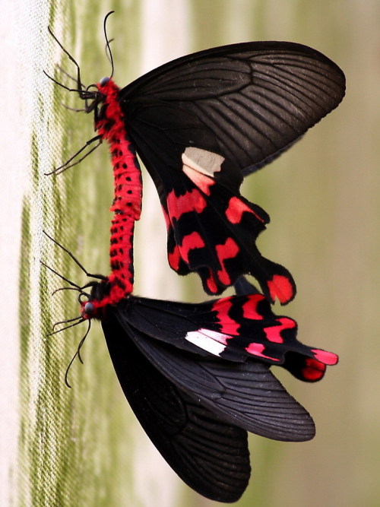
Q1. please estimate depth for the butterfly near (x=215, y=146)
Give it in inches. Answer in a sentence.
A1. I'd estimate 11.3 inches.

